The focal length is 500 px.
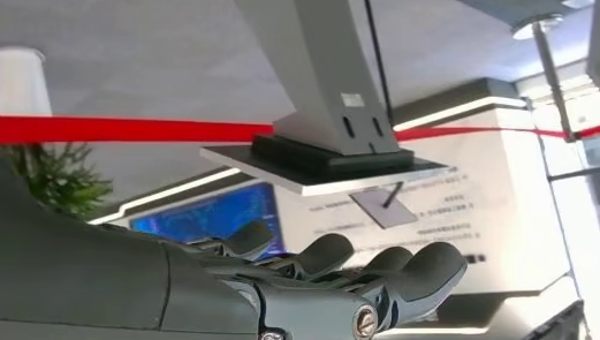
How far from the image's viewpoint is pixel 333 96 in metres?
1.004

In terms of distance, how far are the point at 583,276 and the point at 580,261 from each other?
16.2 centimetres

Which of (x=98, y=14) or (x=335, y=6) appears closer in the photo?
(x=335, y=6)

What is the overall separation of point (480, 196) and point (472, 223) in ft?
0.961

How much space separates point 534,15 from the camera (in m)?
3.417

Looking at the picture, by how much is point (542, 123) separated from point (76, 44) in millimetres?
5106

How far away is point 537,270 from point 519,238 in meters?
0.336

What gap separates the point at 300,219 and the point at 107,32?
5.099 m

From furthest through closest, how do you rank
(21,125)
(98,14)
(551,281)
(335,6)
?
(551,281)
(98,14)
(335,6)
(21,125)

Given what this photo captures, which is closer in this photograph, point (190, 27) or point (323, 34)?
point (323, 34)

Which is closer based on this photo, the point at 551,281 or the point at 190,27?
the point at 190,27

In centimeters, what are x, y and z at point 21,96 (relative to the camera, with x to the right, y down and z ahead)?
(-134.8, -36.0, 240.9)

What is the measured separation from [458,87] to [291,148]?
477.0 centimetres

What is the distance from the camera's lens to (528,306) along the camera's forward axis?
472.7cm

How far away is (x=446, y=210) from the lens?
541.0 centimetres

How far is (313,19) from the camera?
104.3 centimetres

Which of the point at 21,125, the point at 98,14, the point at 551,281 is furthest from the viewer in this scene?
the point at 551,281

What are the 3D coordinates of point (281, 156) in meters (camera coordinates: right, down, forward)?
(-0.035, -0.029, 0.985)

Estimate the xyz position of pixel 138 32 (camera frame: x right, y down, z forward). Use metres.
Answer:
(-0.842, -0.721, 2.582)

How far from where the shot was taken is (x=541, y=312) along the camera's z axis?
4634mm

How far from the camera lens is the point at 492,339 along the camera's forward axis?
16.384 feet

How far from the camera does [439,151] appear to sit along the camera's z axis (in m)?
5.492

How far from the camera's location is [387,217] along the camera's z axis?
2.166 meters
